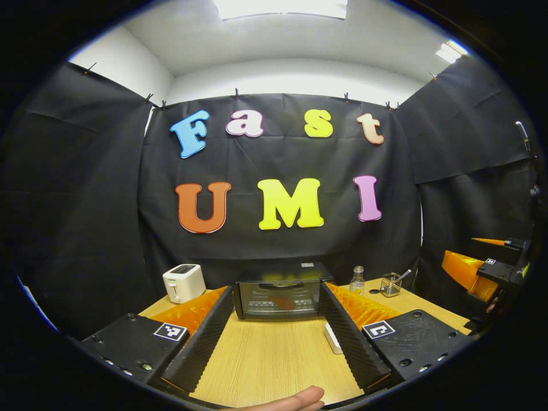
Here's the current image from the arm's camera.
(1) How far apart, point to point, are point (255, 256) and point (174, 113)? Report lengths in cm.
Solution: 113.4 centimetres
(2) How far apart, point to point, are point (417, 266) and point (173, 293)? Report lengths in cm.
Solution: 140.6 centimetres
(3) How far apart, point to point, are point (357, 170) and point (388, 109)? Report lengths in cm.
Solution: 74.4 centimetres
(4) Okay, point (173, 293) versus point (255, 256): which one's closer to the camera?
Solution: point (173, 293)
